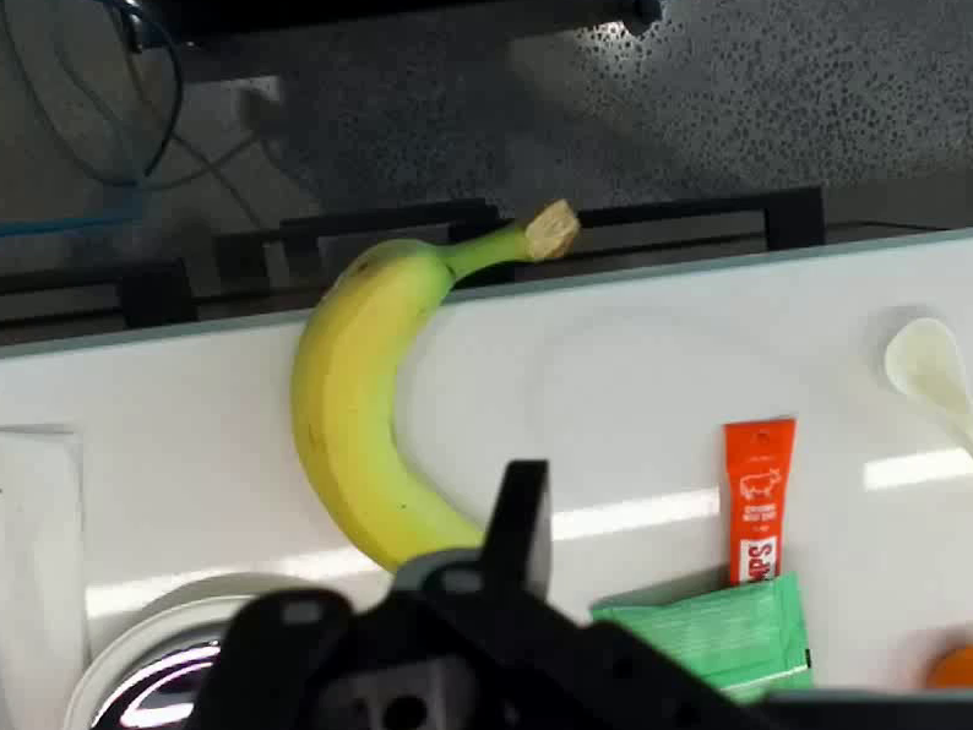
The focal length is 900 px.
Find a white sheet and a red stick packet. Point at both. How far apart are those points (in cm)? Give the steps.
White sheet: at (31, 576), depth ≈ 38.6 cm
Red stick packet: at (757, 453), depth ≈ 42.8 cm
Difference in the image plane ≈ 32.3 cm
Depth difference = 42.8 - 38.6 = 4.2 cm
Distance = sqrt(difference in the image plane^2 + depth difference^2) = sqrt(32.3^2 + 4.2^2) = 32.6 cm
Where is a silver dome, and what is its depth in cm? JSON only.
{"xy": [153, 709], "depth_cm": 38.6}
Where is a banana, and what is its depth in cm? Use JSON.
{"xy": [336, 418], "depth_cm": 36.4}
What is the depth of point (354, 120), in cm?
116.3
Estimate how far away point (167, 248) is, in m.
1.166
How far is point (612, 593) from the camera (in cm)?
44.0
